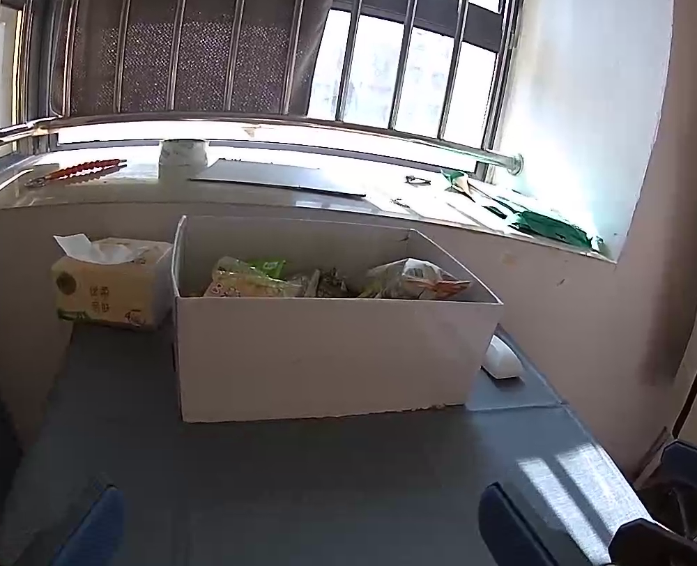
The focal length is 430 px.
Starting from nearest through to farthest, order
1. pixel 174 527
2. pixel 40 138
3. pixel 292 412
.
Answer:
pixel 174 527 → pixel 292 412 → pixel 40 138

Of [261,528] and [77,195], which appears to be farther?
[77,195]

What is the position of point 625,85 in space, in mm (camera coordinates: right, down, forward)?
(574, -436, 685)

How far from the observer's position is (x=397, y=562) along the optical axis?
0.247 m

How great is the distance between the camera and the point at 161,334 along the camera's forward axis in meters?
0.444

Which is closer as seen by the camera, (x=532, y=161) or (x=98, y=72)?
(x=98, y=72)

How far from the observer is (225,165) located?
2.495 feet

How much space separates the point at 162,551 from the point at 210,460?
0.090 meters

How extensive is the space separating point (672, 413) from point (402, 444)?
1.287 meters

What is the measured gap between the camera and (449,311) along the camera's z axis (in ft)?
1.185

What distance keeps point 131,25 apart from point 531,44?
98.8cm

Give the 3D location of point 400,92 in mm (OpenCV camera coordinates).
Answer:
(129, -455, 944)

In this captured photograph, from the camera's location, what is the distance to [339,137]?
39.71 inches

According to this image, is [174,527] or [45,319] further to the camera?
[45,319]

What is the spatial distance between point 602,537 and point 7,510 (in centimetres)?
49.4

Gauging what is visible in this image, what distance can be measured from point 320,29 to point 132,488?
95.1 centimetres

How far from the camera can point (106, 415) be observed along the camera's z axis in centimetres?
31.5

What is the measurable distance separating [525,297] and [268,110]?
0.669 meters

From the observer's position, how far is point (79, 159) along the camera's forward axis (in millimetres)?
783

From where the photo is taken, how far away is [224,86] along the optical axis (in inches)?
34.17

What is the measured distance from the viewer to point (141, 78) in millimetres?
809

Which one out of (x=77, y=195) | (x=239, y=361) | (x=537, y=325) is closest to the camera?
(x=239, y=361)

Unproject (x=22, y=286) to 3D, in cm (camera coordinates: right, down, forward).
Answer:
(-46.7, -1.7, 49.3)
